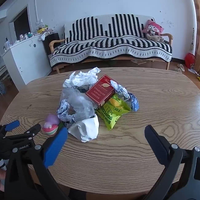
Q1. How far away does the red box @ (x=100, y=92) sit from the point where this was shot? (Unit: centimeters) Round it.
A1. 26

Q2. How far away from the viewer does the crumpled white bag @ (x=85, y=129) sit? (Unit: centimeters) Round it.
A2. 20

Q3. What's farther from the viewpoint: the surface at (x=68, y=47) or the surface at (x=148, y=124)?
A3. surface at (x=68, y=47)

